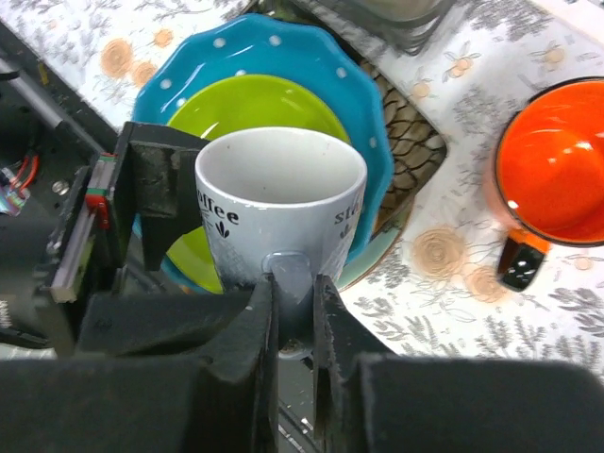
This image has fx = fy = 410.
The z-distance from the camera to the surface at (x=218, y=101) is 28.2 cm.
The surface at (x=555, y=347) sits 29.1 cm from the camera.
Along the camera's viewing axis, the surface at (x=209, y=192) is 14.8 cm out.
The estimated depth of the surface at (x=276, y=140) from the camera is 17.8 cm.
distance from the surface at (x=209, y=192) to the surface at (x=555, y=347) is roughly 27.7 cm
